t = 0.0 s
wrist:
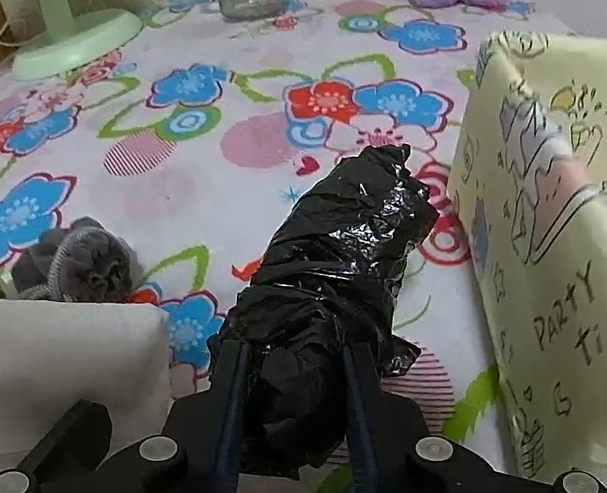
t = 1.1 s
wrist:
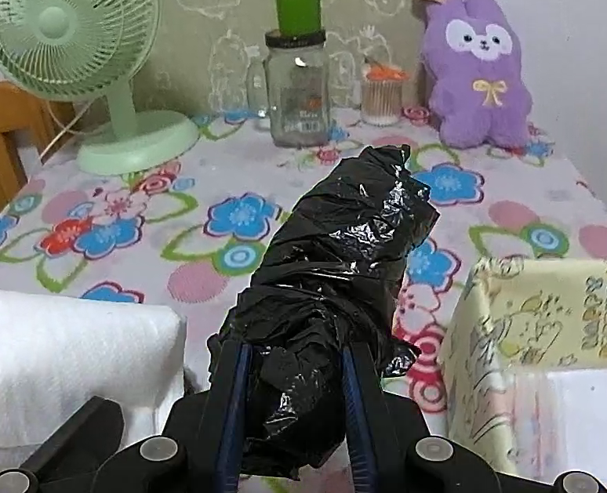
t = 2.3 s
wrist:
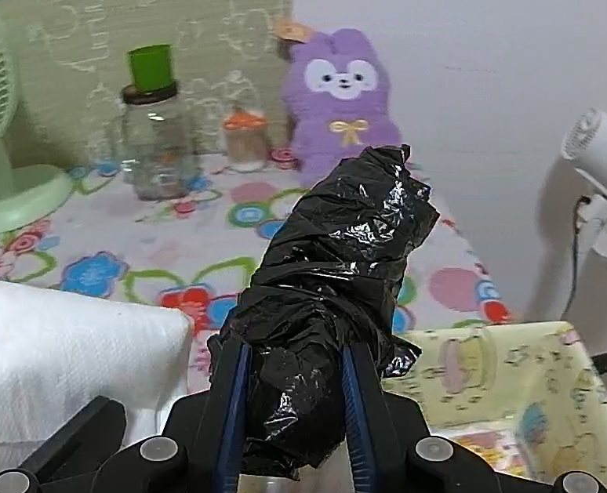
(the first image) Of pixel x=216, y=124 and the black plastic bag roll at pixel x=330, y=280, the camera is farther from pixel x=216, y=124.
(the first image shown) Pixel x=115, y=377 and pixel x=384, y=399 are 7.5 cm apart.
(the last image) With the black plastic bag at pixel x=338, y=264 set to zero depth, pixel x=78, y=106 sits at 51.4 cm.
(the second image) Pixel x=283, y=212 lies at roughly 47.8 cm from the camera.
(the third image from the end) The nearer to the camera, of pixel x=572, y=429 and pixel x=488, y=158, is pixel x=572, y=429.
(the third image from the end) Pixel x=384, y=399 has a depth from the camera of 9.8 cm.
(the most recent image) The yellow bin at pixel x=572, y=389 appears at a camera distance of 22.9 cm.
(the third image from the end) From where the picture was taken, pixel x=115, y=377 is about 12.5 cm away.
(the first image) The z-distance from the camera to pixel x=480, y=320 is 19.7 cm.
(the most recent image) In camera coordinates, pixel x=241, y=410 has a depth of 10.1 cm.
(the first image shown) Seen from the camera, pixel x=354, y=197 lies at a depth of 14.4 cm.
